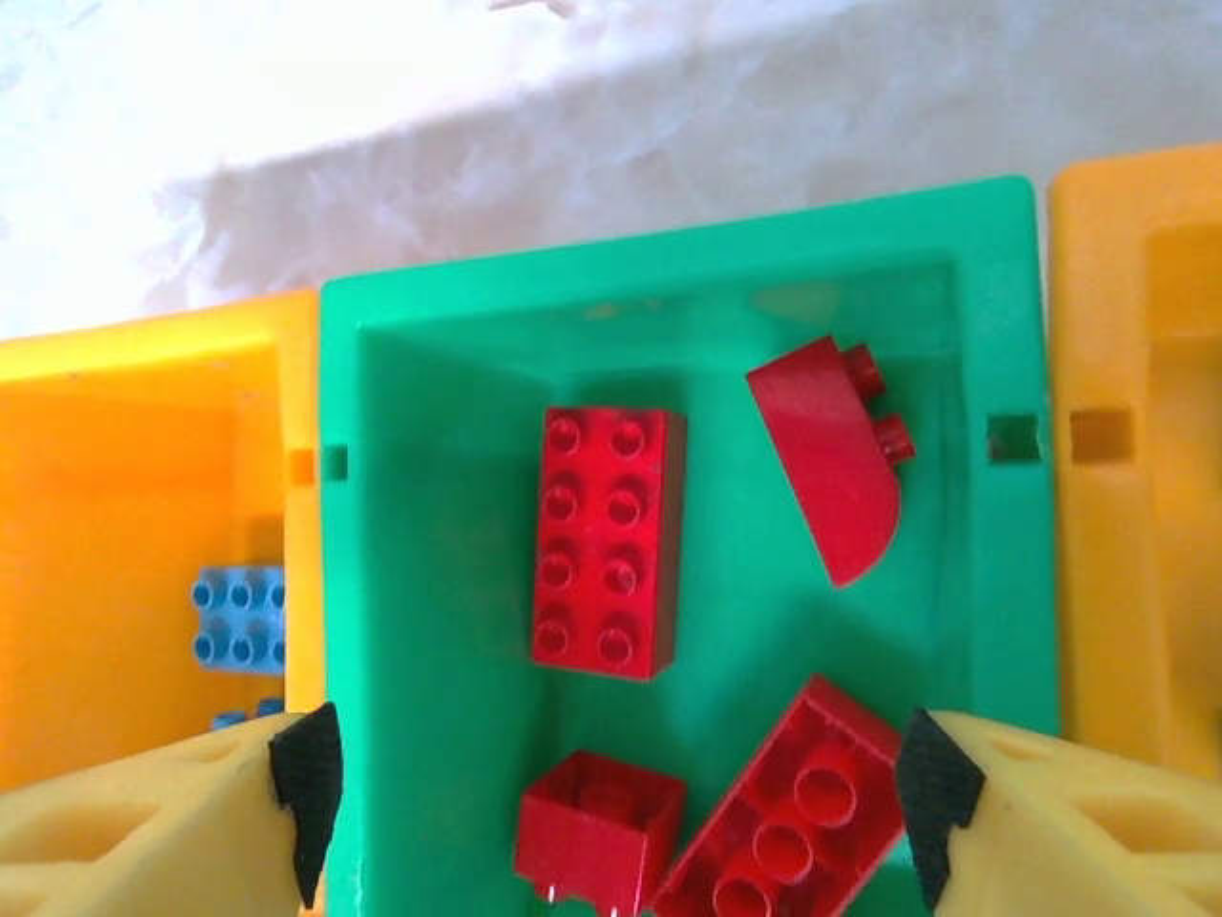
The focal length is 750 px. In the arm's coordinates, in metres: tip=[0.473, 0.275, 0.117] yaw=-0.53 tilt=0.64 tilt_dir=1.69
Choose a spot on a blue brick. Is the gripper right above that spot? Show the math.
Blue brick: pixel (239, 616)
Going straight down, the gripper lands at: (779, 628)
Offset right in the image ≈ -0.156 m
Offset up in the image ≈ -0.002 m
Image right, in the arm's axes = (cos(yaw), sin(yaw)) = (cos(-0.53), sin(-0.53)) = (0.863, -0.506)
Image up, in the arm's axes = (-sin(yaw), cos(yaw)) = (0.506, 0.863)
Move = offset right × image right + offset up × image up = -0.156 × (0.863, -0.506) + (-0.002) × (0.506, 0.863) = (-0.136, 0.077) m
Target = tip + move = (0.473, 0.275) + (-0.136, 0.077) = (0.337, 0.352) m
Length of the move = √((-0.136)² + 0.077²) = 0.156 m
Lined up (within 0.02 m)? 0.156 ≥ 0.02, so no
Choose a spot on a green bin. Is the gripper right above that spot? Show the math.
Green bin: pixel (382, 574)
Going straight down, the gripper lands at: (779, 628)
Offset right in the image ≈ -0.059 m
Offset up in the image ≈ 0.018 m
Image right, in the arm's axes = (cos(yaw), sin(yaw)) = (cos(-0.53), sin(-0.53)) = (0.863, -0.506)
Image up, in the arm's axes = (-sin(yaw), cos(yaw)) = (0.506, 0.863)
Move = offset right × image right + offset up × image up = -0.059 × (0.863, -0.506) + 0.018 × (0.506, 0.863) = (-0.042, 0.045) m
Target = tip + move = (0.473, 0.275) + (-0.042, 0.045) = (0.431, 0.320) m
Length of the move = √((-0.042)² + 0.045²) = 0.062 m
Lined up (within 0.02 m)? 0.062 ≥ 0.02, so no
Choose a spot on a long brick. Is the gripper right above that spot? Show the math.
Long brick: pixel (611, 539)
Going straight down, the gripper lands at: (779, 628)
Offset right in the image ≈ -0.035 m
Offset up in the image ≈ 0.022 m
Image right, in the arm's axes = (cos(yaw), sin(yaw)) = (cos(-0.53), sin(-0.53)) = (0.863, -0.506)
Image up, in the arm's axes = (-sin(yaw), cos(yaw)) = (0.506, 0.863)
Move = offset right × image right + offset up × image up = -0.035 × (0.863, -0.506) + 0.022 × (0.506, 0.863) = (-0.019, 0.037) m
Target = tip + move = (0.473, 0.275) + (-0.019, 0.037) = (0.454, 0.312) m
Length of the move = √((-0.019)² + 0.037²) = 0.042 m
Lined up (within 0.02 m)? 0.042 ≥ 0.02, so no
